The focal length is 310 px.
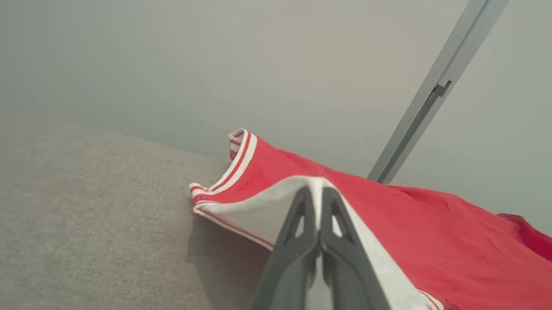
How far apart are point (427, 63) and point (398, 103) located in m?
0.091

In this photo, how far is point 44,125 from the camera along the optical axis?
301 mm

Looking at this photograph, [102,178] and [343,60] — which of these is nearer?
[102,178]

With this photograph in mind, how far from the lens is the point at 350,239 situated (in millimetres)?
79

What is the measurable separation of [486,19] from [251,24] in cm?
42.9

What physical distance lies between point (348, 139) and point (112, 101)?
44.5cm

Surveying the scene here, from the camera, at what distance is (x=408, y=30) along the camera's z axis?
20.90 inches

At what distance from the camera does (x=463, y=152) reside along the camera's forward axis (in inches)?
25.74

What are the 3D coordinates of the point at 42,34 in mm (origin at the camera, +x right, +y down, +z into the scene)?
(-365, -189, 540)

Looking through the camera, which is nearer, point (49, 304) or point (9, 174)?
point (49, 304)

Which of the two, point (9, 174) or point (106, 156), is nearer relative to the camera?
point (9, 174)

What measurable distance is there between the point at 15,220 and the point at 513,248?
0.460 meters

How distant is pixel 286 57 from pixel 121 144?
1.111ft

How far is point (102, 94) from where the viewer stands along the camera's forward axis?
587 mm

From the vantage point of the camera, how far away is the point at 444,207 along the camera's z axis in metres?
0.371

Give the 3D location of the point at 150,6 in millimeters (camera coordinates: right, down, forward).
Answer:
(-193, -231, 520)

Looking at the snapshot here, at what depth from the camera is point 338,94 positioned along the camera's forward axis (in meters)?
0.588

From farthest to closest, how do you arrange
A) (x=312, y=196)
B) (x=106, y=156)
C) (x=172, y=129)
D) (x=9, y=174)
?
(x=172, y=129) > (x=106, y=156) > (x=9, y=174) > (x=312, y=196)

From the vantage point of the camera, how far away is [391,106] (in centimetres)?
60.0

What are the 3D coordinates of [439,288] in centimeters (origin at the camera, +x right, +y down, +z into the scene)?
(13.2, 10.9, 22.5)

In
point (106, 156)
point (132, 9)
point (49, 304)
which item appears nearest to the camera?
point (49, 304)

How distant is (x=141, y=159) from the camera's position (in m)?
0.295

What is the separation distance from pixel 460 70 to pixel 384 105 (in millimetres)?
166
